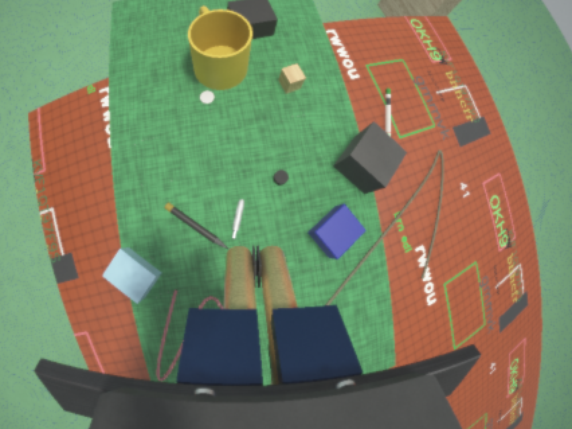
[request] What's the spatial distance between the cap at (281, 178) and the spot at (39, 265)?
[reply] around 1.239 metres
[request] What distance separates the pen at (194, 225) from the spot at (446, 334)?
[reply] around 0.452 metres
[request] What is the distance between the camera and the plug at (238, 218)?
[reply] around 0.370 metres
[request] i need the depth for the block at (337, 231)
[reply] around 0.367 metres
